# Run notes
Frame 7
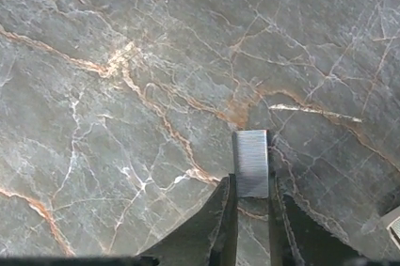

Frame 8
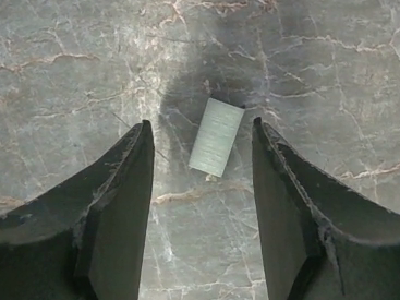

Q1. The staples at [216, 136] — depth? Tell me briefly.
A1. 156mm, roughly.

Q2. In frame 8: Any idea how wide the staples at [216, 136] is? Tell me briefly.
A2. My estimate is 13mm.

